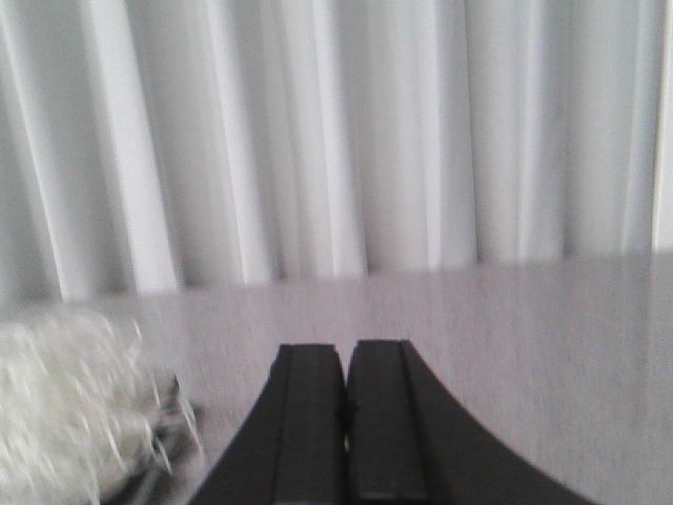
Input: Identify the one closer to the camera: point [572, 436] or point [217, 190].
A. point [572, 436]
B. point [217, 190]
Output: A. point [572, 436]
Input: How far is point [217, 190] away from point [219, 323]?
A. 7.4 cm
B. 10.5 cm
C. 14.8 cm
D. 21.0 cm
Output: D. 21.0 cm
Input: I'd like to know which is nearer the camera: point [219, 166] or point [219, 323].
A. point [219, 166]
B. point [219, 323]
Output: B. point [219, 323]
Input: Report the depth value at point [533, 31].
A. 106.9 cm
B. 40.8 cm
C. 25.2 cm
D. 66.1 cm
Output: D. 66.1 cm
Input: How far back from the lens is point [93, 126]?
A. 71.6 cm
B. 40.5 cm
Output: A. 71.6 cm
